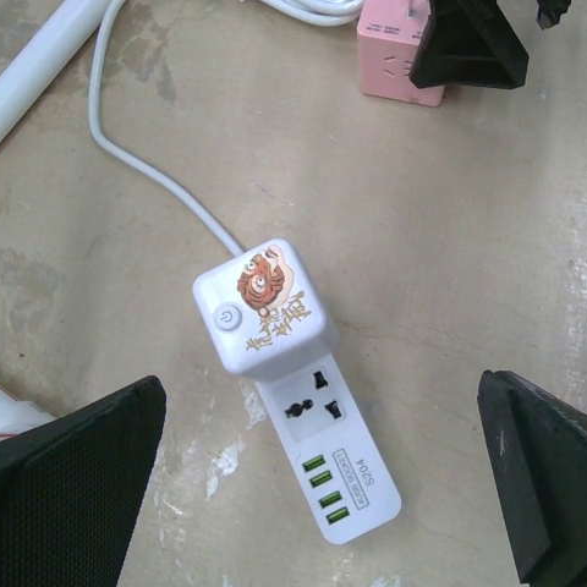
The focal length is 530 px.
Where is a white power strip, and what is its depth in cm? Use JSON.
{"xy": [268, 321], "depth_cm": 25.6}
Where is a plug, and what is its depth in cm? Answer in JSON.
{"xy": [390, 25], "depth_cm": 31.9}
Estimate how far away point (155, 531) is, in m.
0.325
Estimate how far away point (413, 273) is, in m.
0.352
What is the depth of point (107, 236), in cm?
36.9
